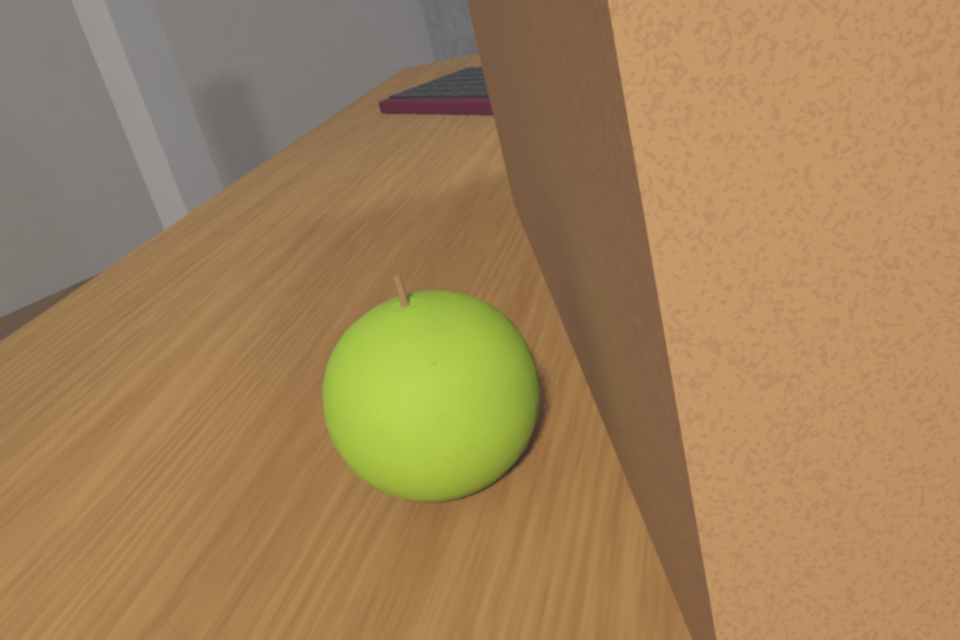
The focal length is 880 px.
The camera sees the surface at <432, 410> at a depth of 246 millimetres.
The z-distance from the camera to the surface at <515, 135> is 377 millimetres.
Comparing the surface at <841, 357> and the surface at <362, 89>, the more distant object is the surface at <362, 89>.
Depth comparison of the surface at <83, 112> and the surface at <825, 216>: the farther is the surface at <83, 112>.
